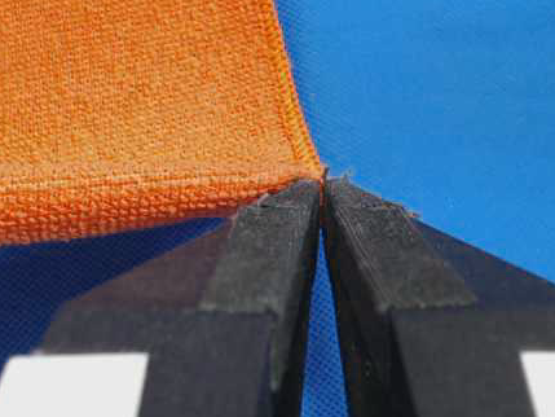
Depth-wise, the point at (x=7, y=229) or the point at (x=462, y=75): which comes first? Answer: the point at (x=7, y=229)
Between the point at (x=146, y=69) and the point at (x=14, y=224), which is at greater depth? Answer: the point at (x=146, y=69)
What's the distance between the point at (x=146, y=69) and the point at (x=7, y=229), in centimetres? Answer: about 5.6 cm
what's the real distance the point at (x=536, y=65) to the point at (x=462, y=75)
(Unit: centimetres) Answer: about 2.1 cm
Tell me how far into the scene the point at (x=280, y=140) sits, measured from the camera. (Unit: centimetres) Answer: about 20.4 cm
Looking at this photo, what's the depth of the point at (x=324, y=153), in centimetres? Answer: about 21.8 cm
